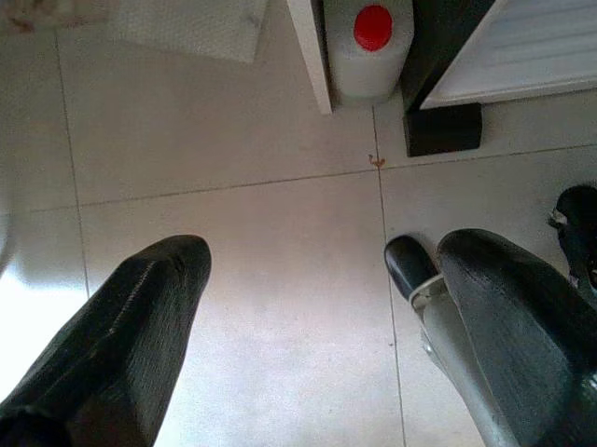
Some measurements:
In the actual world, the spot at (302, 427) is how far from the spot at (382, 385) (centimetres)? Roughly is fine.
They're about 16 centimetres apart.
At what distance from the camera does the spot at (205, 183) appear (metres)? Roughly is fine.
About 0.63 metres from the camera.
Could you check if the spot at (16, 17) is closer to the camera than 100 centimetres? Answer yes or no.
Yes
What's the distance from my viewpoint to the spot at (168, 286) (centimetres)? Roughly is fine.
The spot at (168, 286) sits about 7 centimetres away.
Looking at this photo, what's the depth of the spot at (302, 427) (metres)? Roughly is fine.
0.65 metres.
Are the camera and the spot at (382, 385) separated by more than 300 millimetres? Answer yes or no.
Yes
